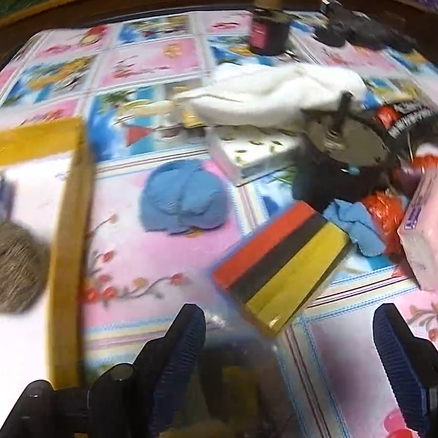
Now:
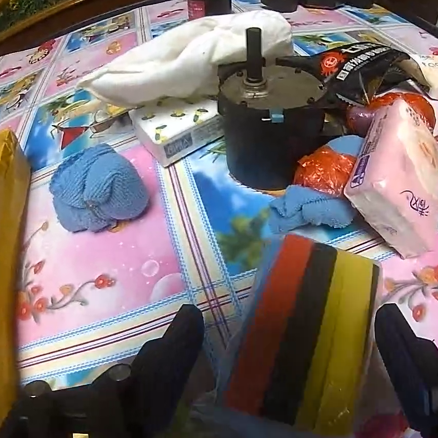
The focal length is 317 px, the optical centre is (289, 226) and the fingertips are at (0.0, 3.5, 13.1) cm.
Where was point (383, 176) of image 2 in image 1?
[430, 226]
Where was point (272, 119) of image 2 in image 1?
[350, 171]
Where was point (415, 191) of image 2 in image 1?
out of view
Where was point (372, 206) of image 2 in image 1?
[415, 247]
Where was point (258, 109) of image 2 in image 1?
[339, 160]
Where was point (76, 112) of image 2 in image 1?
[139, 111]
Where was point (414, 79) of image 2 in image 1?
out of view
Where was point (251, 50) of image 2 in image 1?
[341, 110]
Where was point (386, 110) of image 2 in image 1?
[436, 173]
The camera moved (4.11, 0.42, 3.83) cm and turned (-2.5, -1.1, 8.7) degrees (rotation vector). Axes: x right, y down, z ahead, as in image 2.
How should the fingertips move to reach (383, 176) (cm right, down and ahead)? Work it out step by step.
In image 1: (430, 226)
Lens distortion: too large to triangulate
Depth ≈ 13.2 cm
Right of the camera ≈ 4.1 cm
Down from the camera ≈ -2.2 cm
Offset = (right, down, depth) - fingertips = (4.1, -2.2, 13.2) - (0.0, 3.5, 13.1) = (4.1, -5.7, 0.1) cm
Between the fingers? no
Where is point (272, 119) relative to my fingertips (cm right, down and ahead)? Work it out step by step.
In image 1: (350, 171)
Lens distortion: small
Without the rotation = (350, 171) rotated by (2.5, 1.1, -8.7) degrees = (347, 147)
Shift in x = 347 - 272 = 75 px
Pixels from centre = 347 - 289 = 58 px
Depth = (focal length * move right - pixels from centre * move ahead) / shift = (317 * 4.11 - 58 * 3.83) / 75 = (1302.87 - 222.14) / 75 = 1080.73 / 75 = 14.4 cm
Right of the camera ≈ -0.8 cm
Down from the camera ≈ -5.1 cm
Offset = (right, down, depth) - fingertips = (-0.8, -5.1, 14.4) - (0.0, 3.5, 13.1) = (-0.8, -8.6, 1.3) cm
Between the fingers? no
